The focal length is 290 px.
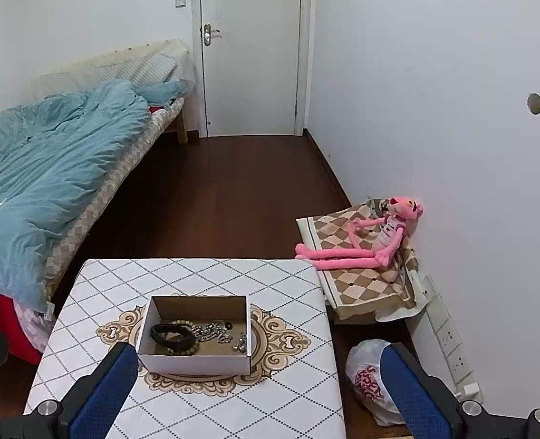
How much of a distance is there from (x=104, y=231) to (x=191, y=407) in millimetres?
1348

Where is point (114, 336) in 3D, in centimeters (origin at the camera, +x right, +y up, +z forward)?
(-29.7, -21.5, 46.9)

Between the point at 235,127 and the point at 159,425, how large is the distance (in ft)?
8.18

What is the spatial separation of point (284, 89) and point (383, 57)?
1.46 meters

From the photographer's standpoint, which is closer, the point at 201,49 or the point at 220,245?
the point at 220,245

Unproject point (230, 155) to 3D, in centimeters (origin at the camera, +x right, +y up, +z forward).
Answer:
(-29.9, 50.0, 223.6)

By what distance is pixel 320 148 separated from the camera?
2.20 m

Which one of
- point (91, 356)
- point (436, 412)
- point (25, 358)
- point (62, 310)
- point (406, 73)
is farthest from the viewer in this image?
point (406, 73)

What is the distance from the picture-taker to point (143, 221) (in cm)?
151.5

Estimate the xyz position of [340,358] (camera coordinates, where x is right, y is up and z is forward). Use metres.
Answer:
(0.242, -0.456, 0.882)

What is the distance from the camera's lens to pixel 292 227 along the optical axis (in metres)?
1.51

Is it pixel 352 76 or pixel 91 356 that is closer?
pixel 91 356

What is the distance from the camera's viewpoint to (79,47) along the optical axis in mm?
1810

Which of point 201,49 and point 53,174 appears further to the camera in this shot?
point 201,49

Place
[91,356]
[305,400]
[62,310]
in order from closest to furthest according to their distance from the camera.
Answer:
1. [305,400]
2. [91,356]
3. [62,310]

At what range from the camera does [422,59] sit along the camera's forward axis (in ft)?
2.50

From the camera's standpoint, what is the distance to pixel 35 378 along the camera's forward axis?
14.19 inches

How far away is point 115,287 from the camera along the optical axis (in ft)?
1.87

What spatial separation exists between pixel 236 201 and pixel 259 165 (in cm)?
51.0

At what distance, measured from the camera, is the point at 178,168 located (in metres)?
2.06

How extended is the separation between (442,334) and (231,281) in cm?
62.8

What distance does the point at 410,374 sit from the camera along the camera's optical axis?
0.263 ft

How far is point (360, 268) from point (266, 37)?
80.33 inches
